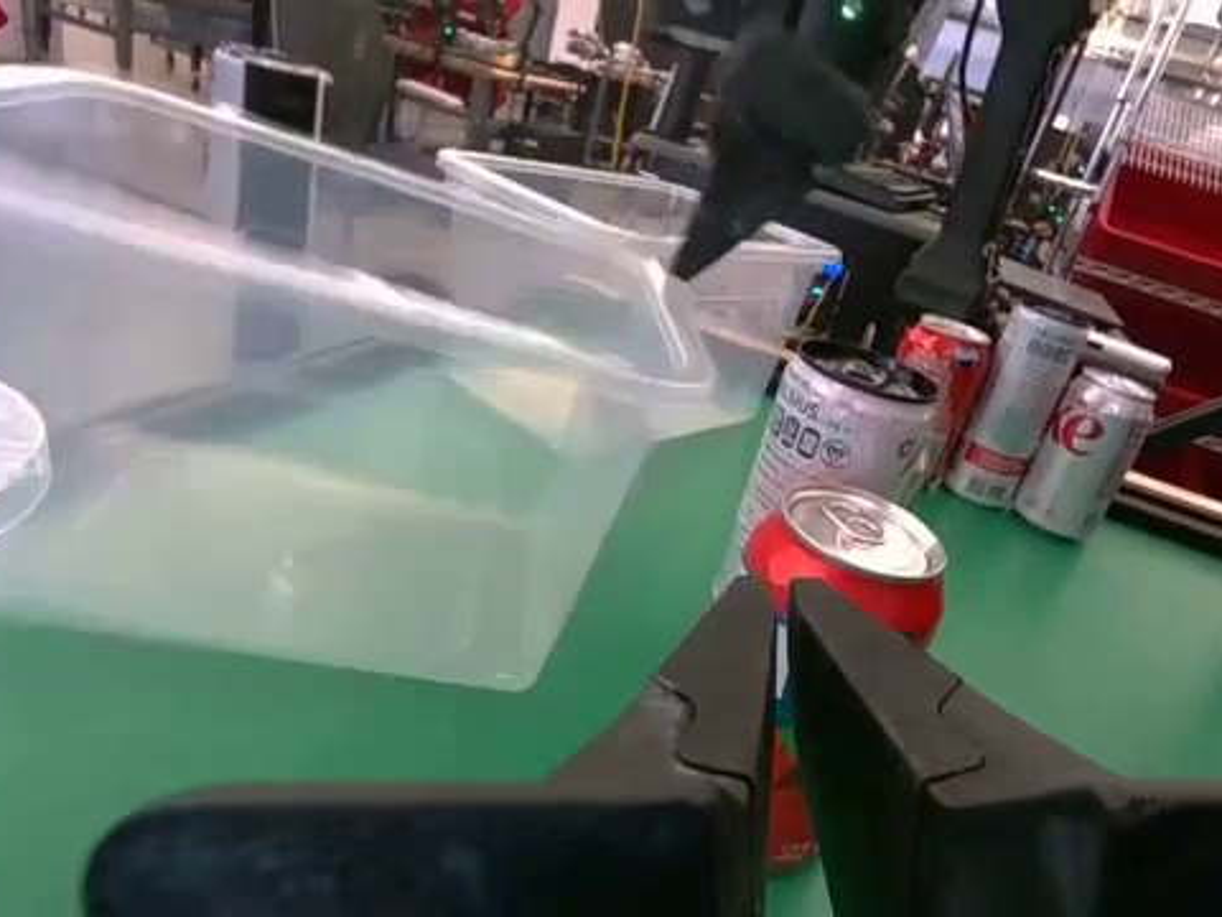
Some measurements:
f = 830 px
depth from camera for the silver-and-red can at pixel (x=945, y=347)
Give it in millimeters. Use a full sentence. The silver-and-red can at pixel (x=945, y=347) is at a depth of 591 mm.
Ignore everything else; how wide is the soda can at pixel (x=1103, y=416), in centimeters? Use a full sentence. The span of the soda can at pixel (x=1103, y=416) from edge to edge is 5.9 cm.
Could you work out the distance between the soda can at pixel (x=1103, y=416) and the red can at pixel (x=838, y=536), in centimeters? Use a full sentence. The straight-line distance between the soda can at pixel (x=1103, y=416) and the red can at pixel (x=838, y=536) is 41.8 cm.
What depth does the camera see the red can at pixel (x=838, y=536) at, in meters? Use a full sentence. The estimated depth of the red can at pixel (x=838, y=536) from the camera is 0.243 m.
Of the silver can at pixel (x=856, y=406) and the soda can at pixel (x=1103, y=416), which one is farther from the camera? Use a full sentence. Ranking the soda can at pixel (x=1103, y=416) and the silver can at pixel (x=856, y=406) by depth, the farther comes out as the soda can.
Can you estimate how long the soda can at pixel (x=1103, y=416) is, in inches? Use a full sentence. Measured along its longest side, the soda can at pixel (x=1103, y=416) is about 4.8 in.
